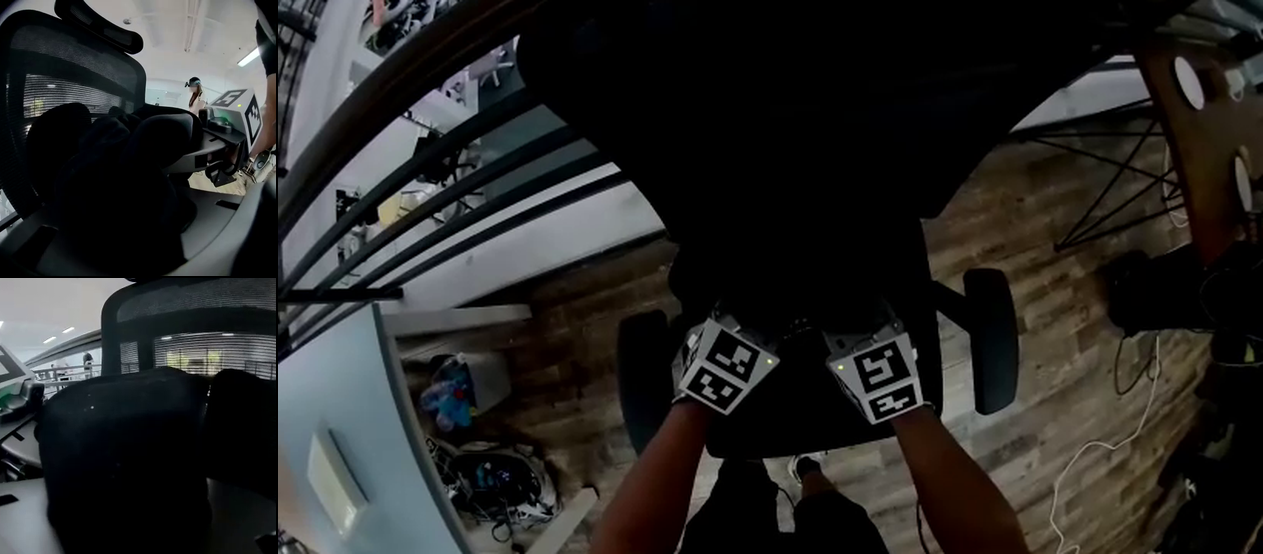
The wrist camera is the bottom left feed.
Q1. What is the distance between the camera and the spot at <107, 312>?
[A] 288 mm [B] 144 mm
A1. A

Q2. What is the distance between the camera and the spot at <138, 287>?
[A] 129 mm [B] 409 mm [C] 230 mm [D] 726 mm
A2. C

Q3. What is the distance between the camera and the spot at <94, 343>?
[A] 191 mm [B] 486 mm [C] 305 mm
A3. B

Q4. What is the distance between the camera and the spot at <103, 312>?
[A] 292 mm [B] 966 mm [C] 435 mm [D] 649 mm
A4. A

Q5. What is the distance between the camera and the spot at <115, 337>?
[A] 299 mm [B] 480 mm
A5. A

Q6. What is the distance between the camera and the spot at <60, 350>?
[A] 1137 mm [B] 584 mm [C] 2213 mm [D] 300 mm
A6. B

